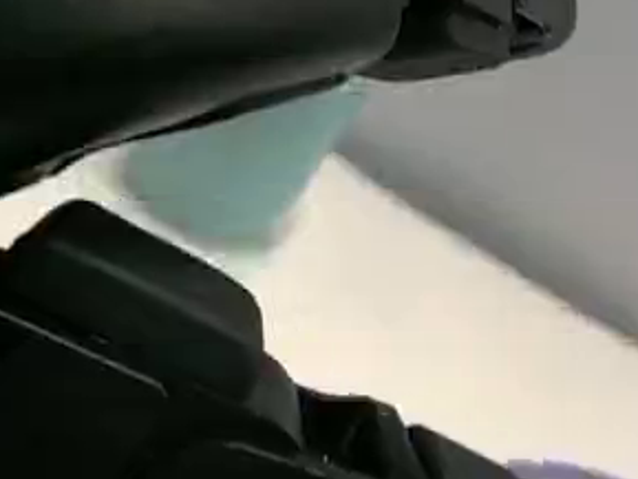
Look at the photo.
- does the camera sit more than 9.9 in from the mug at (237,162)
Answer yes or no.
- yes
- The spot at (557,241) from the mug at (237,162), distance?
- The real-world distance between the spot at (557,241) and the mug at (237,162) is approximately 9 in.
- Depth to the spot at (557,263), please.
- Judging by eye, the spot at (557,263) is 20 in from the camera.
